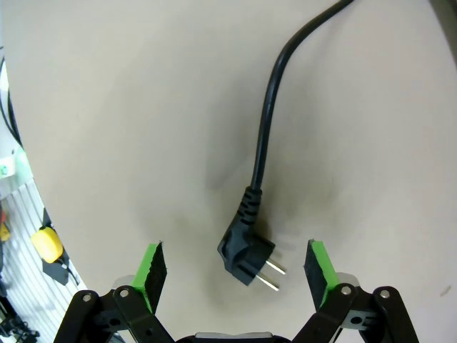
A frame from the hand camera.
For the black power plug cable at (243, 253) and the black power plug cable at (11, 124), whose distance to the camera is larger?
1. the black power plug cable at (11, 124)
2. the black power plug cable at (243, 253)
1.
